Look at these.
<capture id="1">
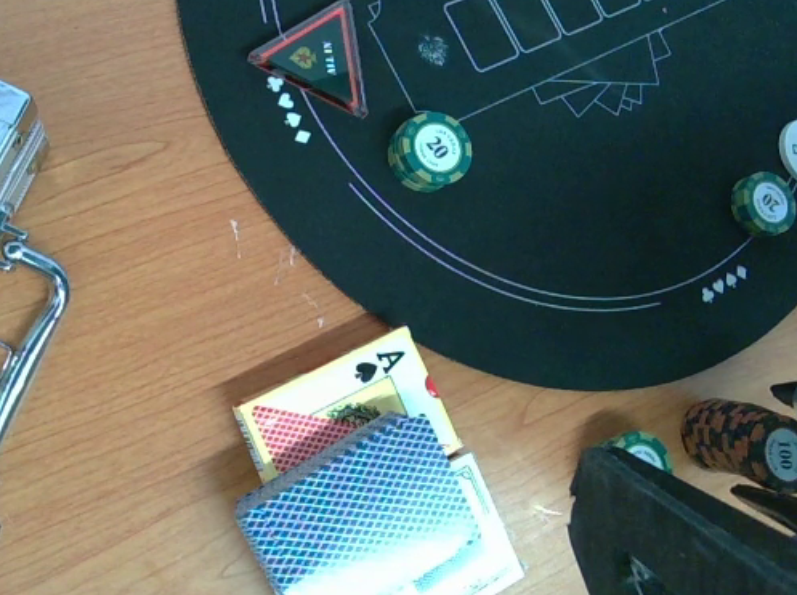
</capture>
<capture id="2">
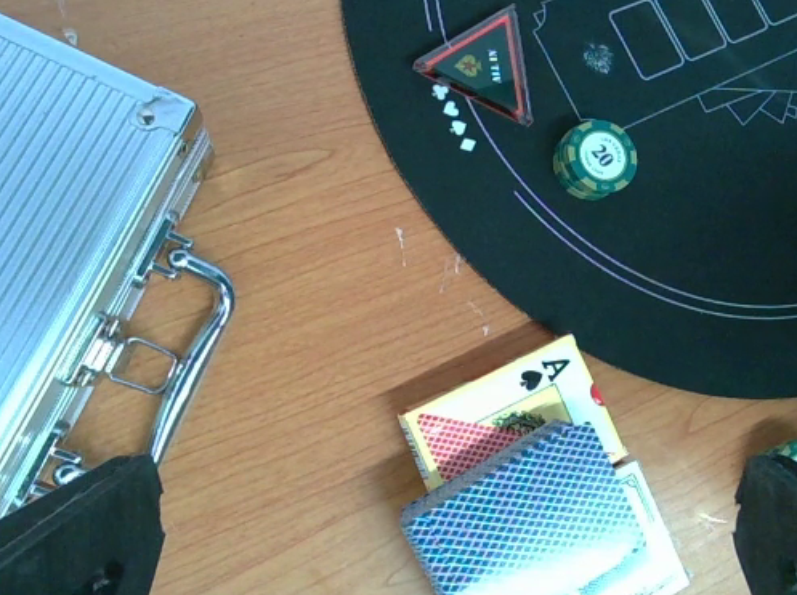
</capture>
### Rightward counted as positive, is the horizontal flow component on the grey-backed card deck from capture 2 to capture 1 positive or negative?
negative

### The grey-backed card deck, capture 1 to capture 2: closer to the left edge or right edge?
right edge

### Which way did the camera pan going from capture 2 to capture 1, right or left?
right

